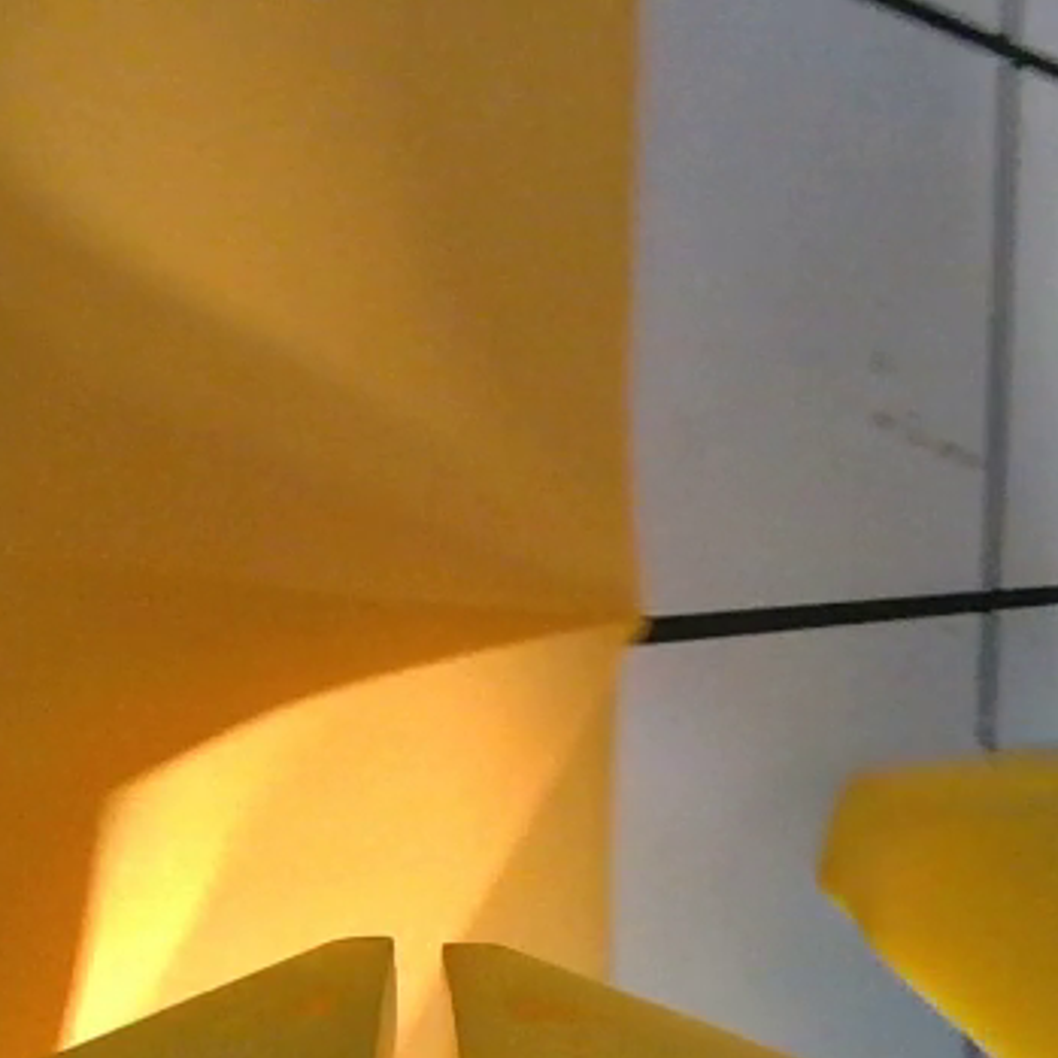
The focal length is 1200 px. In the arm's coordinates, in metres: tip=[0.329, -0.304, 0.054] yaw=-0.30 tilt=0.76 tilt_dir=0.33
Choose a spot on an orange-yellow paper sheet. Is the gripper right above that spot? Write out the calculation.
Orange-yellow paper sheet: at (253, 116)
Where the gripper would land: (168, 870)
Gap right in the picture ≈ 0.010 m
Gap up in the picture ≈ 0.080 m
Picture right, in the arm's axes = (cos(yaw), sin(yaw)) = (cos(-0.30), sin(-0.30)) = (0.955, -0.296)
Picture up, in the arm's axes = (-sin(yaw), cos(yaw)) = (0.296, 0.955)
Move = gap right × picture right + gap up × picture up = 0.010 × (0.955, -0.296) + 0.080 × (0.296, 0.955) = (0.033, 0.073) m
Goal = tip + move = (0.329, -0.304) + (0.033, 0.073) = (0.362, -0.231) m
Length of the move = √(0.033² + 0.073²) = 0.080 m
Lined up (within 0.02 m)? 0.080 ≥ 0.02, so no
